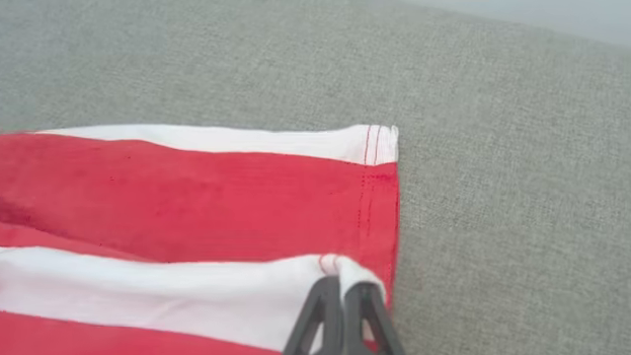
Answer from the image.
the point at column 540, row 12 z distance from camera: 463 mm.
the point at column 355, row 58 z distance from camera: 317 mm.
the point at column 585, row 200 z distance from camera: 229 mm.
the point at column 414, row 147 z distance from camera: 261 mm.
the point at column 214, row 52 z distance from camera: 328 mm.
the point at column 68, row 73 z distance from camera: 325 mm.
